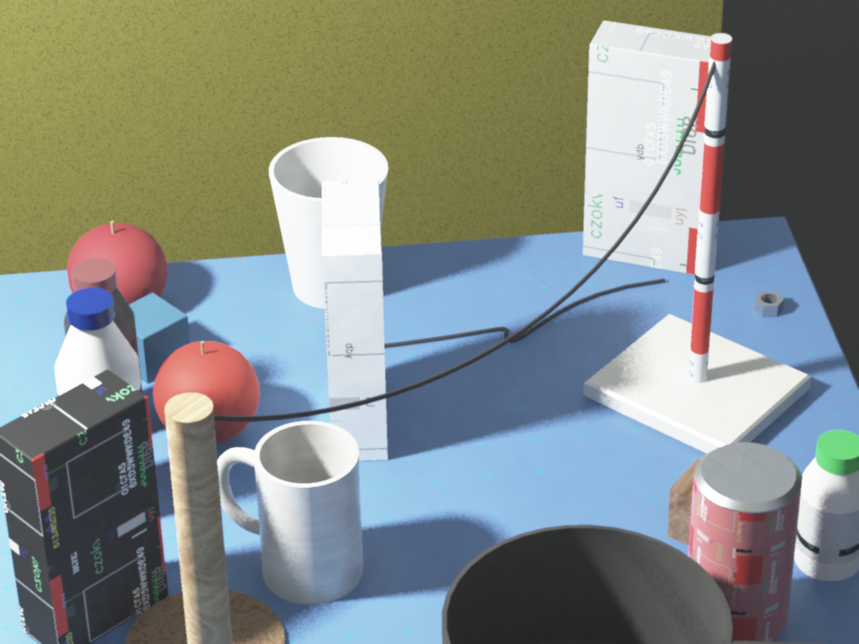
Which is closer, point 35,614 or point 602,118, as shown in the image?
point 35,614

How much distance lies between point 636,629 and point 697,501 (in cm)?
9.6

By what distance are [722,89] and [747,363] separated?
0.247 m

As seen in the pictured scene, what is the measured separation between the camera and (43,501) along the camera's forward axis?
1.415 m

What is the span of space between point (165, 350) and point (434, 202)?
52.8 cm

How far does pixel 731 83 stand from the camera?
3712 millimetres

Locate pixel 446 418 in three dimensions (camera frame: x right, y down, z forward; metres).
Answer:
(0.012, 0.069, 1.687)

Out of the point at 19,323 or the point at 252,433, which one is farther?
the point at 19,323

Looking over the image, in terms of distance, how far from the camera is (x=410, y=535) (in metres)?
1.585

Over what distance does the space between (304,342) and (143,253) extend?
136mm

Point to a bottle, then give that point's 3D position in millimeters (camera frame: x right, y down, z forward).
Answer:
(830, 510), at (257, 120, 1509)

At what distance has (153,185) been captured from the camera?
2147 millimetres

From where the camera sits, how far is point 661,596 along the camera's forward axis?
1.453 m

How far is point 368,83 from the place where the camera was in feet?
6.923

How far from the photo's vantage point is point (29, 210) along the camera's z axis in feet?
7.044

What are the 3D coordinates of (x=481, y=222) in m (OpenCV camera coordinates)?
(0.049, -0.093, 2.212)

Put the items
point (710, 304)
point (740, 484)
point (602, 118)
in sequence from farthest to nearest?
point (602, 118) → point (710, 304) → point (740, 484)

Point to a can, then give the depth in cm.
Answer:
[747, 532], 143.0 cm

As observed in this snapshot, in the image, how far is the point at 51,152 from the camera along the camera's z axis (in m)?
2.114
